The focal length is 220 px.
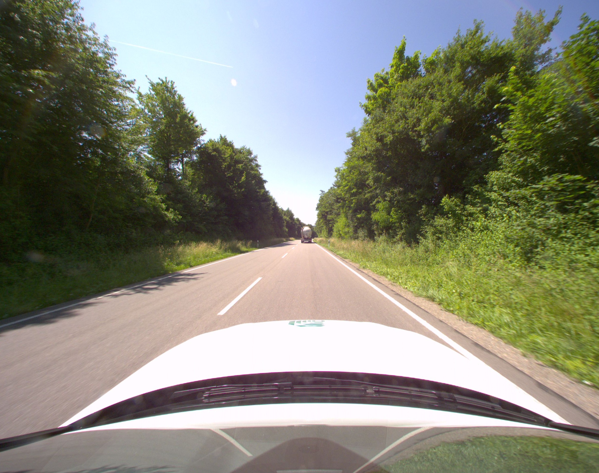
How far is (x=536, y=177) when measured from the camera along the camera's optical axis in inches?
309

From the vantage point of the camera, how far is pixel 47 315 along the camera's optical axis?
14.9 feet

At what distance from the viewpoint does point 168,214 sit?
19.0 m

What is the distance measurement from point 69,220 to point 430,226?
18.9 m

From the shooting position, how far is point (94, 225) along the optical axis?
1420 cm

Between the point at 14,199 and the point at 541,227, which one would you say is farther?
the point at 14,199

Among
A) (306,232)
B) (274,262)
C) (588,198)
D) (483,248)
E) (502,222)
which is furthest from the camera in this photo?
(306,232)

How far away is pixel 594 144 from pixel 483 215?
403 cm

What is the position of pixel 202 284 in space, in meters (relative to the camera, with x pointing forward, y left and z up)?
(7.48, 3.39, -1.62)

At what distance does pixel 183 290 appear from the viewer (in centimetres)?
652

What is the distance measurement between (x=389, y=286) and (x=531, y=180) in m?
6.83

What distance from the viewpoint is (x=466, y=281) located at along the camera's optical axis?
5371 mm

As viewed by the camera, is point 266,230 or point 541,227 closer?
point 541,227

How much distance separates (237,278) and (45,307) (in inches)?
188

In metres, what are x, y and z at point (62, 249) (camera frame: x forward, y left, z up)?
(10.06, 10.81, -0.65)

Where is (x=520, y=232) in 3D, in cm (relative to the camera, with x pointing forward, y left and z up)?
(762, -737, 10)

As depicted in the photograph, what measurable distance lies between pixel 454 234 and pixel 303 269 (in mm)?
7403

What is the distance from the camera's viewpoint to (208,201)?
26.1 metres

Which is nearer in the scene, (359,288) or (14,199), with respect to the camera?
(359,288)

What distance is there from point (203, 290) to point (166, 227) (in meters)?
15.2

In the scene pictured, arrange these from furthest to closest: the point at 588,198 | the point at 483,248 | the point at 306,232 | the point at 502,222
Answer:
the point at 306,232
the point at 502,222
the point at 483,248
the point at 588,198

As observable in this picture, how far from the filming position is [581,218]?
6.19m

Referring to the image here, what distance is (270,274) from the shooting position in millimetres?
9108
